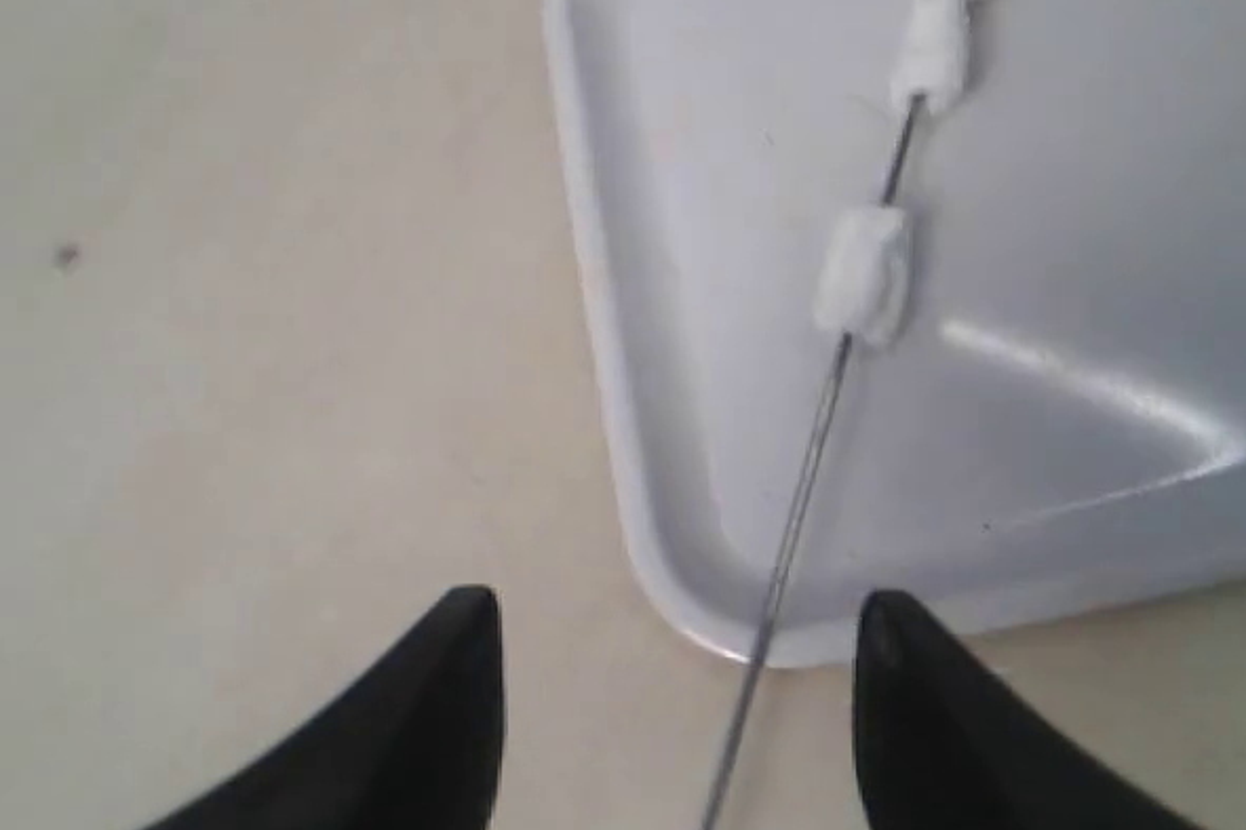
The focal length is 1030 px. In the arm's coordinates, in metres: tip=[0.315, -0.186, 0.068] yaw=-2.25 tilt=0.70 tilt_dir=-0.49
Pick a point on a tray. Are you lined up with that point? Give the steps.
Tray: at (1103, 420)
Spot straight below the gripper: (746, 692)
Error right in the image ≈ 0.070 m
Error up in the image ≈ 0.050 m
Image right, in the arm's axes = (cos(yaw), sin(yaw)) = (cos(-2.25), sin(-2.25)) = (-0.628, -0.778)
Image up, in the arm's axes = (-sin(yaw), cos(yaw)) = (0.778, -0.628)
Move = error right × image right + error up × image up = 0.070 × (-0.628, -0.778) + 0.050 × (0.778, -0.628) = (-0.005, -0.086) m
Target = tip + move = (0.315, -0.186) + (-0.005, -0.086) = (0.310, -0.272) m
Length of the move = √((-0.005)² + (-0.086)²) = 0.086 m
Lined up (within 0.02 m)? 0.086 ≥ 0.02, so no
